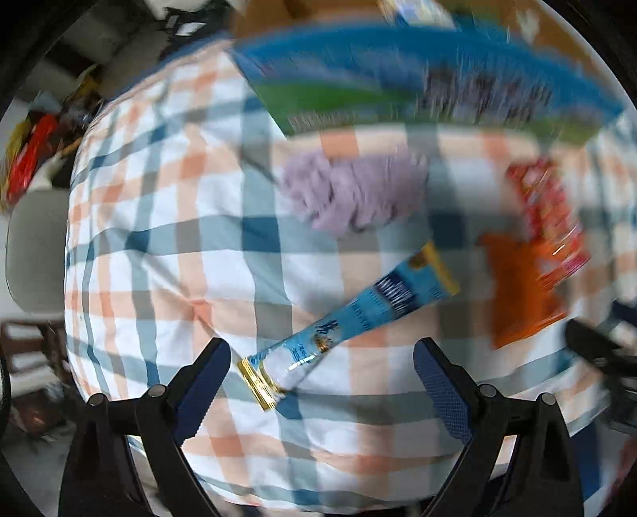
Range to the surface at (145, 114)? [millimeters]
232
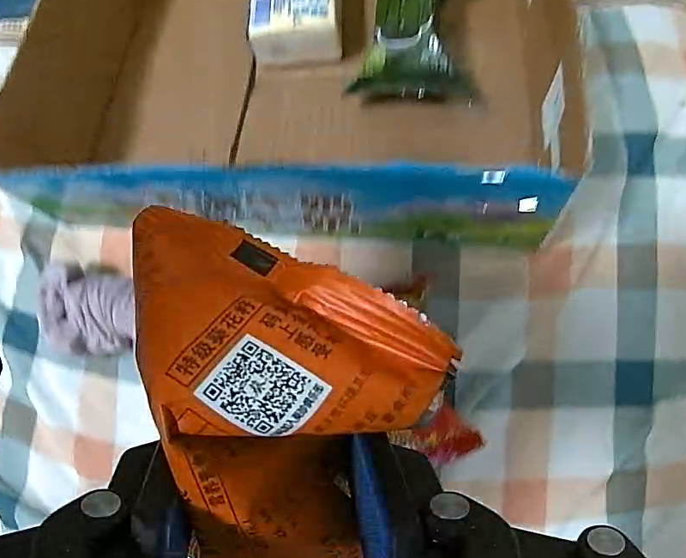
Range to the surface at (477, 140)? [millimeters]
317
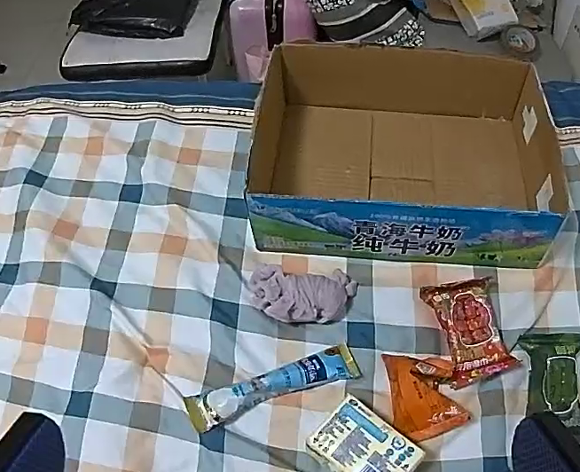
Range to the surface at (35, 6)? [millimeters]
2147
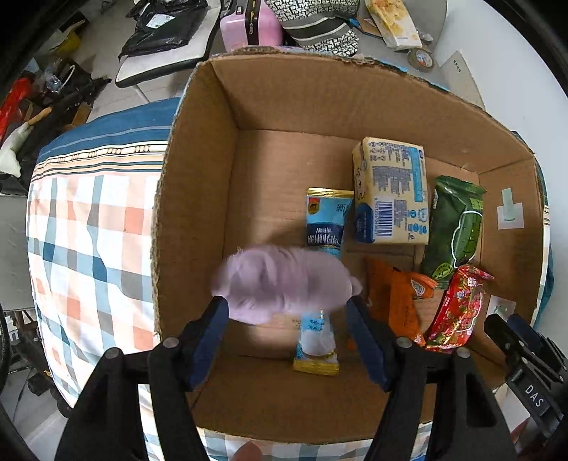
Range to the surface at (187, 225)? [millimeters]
132
